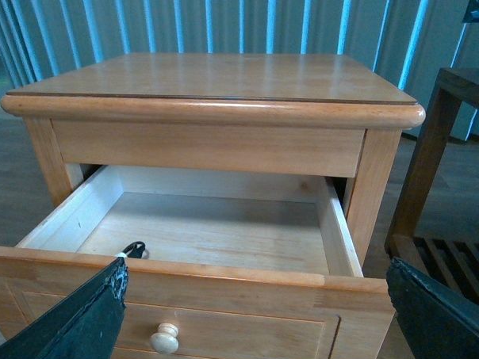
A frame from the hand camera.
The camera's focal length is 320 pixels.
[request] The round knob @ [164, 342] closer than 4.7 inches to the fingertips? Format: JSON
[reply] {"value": false}
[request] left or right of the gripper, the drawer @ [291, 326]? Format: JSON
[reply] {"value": "right"}
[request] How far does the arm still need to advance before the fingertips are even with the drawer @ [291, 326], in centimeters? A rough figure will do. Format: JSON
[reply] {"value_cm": 10}
